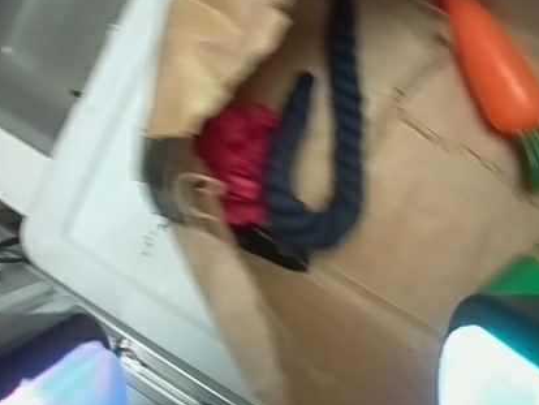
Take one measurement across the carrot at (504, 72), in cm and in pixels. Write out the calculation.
Real size ≈ 2.8 cm
Opposite edges: (471, 91), (525, 62)
Size in the image = √((525 - 471)² + (91 - 62)²) = 61 px
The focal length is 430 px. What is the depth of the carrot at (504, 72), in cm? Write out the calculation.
Depth = focal length · real size / size in the image = 430 · 2.8 / 61 = 19.7 cm
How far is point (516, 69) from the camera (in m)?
0.205
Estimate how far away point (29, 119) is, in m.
0.307
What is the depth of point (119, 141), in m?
0.262
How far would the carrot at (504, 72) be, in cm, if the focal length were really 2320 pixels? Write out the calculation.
Depth = focal length · real size / size in the image = 2320 · 2.8 / 61 = 106.5 cm
